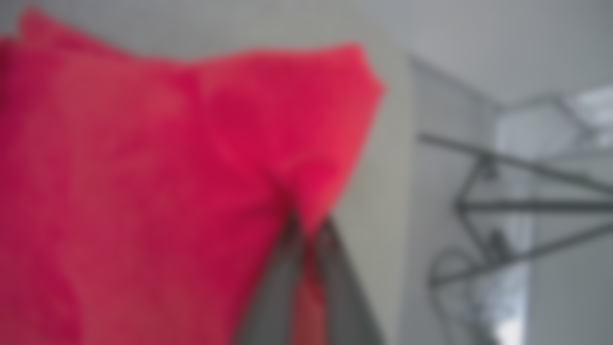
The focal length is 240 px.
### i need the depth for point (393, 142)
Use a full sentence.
The camera sees point (393, 142) at a depth of 26.4 centimeters.

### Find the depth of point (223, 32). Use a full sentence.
From where the picture was taken, point (223, 32) is about 19.2 centimeters away.

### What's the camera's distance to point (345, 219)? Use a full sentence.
Along the camera's viewing axis, point (345, 219) is 22.0 centimeters out.

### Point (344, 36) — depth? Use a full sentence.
From the lens, point (344, 36) is about 25.6 centimeters away.

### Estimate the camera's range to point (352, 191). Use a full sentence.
The range from the camera to point (352, 191) is 22.8 centimeters.

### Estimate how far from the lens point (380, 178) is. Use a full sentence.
Seen from the camera, point (380, 178) lies at a depth of 24.9 centimeters.

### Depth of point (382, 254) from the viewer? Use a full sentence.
Point (382, 254) is at a depth of 23.6 centimeters.

